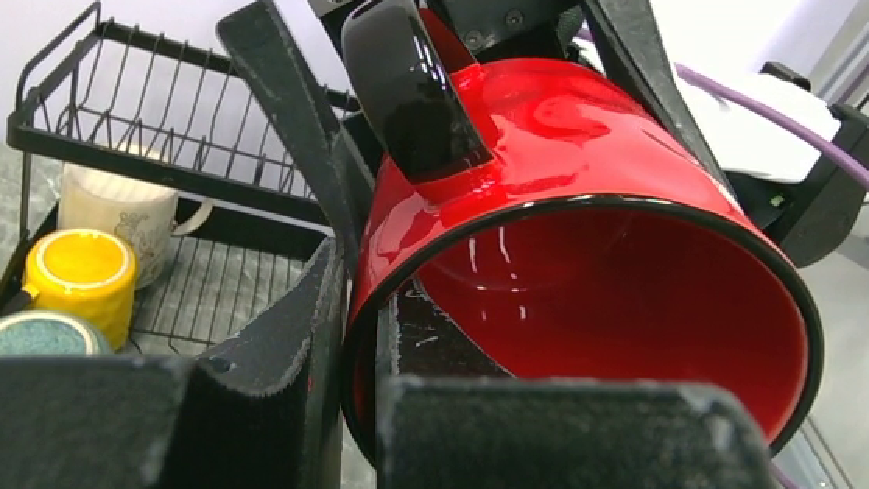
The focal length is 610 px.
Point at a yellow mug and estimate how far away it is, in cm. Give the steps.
Pixel: (78, 268)
Endpoints: (27, 260), (132, 299)
Span in pixels = sqrt((132 - 27)^2 + (299 - 260)^2) = 112 px
Physical span: about 8.5 cm
Distance from the camera = focal length * physical span / span in pixels = 610 * 8.5 / 112 = 46.3 cm
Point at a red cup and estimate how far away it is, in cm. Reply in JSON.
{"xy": [611, 265], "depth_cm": 15.8}
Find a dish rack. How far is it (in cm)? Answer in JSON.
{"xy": [123, 100], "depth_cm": 73.9}
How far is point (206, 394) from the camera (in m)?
0.04
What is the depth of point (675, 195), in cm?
9.5
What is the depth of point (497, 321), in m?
0.16
